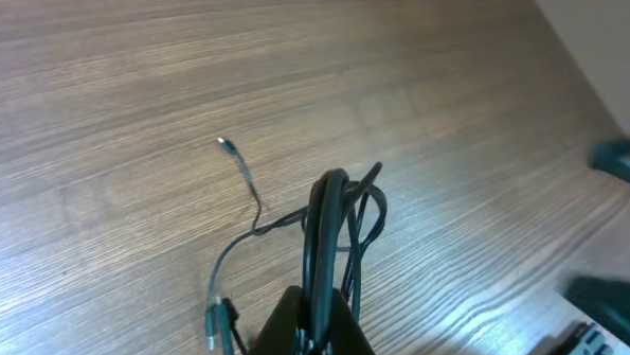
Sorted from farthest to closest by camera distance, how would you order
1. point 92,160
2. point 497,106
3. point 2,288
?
point 497,106 → point 92,160 → point 2,288

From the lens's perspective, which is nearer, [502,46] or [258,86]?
[258,86]

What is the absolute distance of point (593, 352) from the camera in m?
0.472

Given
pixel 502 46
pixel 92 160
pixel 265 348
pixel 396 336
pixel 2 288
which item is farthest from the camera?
pixel 502 46

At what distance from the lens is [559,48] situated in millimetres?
739

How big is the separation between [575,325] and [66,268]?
2.202 feet

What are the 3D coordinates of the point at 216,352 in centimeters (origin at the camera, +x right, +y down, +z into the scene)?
(-10.1, 17.9, 34.6)

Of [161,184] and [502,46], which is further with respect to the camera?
[502,46]

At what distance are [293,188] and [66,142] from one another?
10.03 inches

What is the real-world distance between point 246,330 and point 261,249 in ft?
0.285

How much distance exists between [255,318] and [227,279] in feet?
0.172

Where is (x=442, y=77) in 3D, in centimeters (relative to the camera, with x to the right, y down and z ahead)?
(21.8, -17.1, 58.9)

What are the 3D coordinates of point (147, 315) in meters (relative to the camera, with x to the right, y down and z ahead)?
(-0.167, 0.137, 0.338)

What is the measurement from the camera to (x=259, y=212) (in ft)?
1.343

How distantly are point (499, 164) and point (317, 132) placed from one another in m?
0.319

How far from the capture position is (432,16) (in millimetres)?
634

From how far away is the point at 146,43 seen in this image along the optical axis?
0.434 metres

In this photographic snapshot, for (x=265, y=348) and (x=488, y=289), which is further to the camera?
(x=488, y=289)

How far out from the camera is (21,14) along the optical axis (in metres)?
0.397

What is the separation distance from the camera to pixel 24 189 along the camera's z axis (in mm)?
340

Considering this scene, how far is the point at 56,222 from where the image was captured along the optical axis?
340 millimetres

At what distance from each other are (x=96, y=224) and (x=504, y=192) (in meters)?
0.565

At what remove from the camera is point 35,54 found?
0.387m
